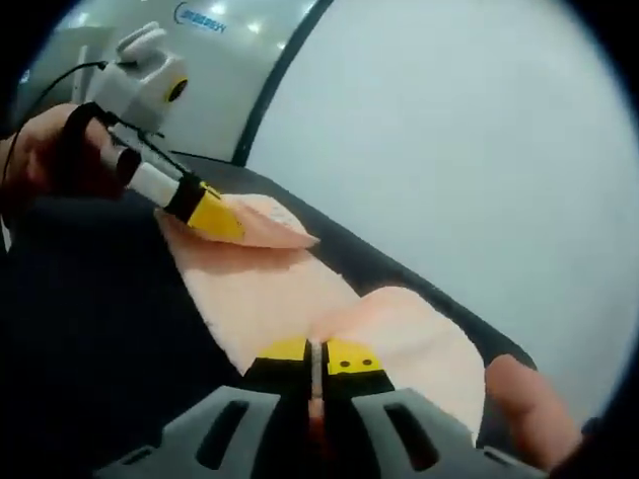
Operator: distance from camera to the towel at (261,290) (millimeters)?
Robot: 173 mm.
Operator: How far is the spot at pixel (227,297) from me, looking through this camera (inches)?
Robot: 6.0 in.
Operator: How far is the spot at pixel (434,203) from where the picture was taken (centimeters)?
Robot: 45.6 cm.
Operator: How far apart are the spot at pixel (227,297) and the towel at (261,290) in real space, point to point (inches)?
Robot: 1.2 in.
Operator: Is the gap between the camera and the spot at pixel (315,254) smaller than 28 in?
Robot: Yes.
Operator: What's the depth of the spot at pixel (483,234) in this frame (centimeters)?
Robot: 38.3 cm.
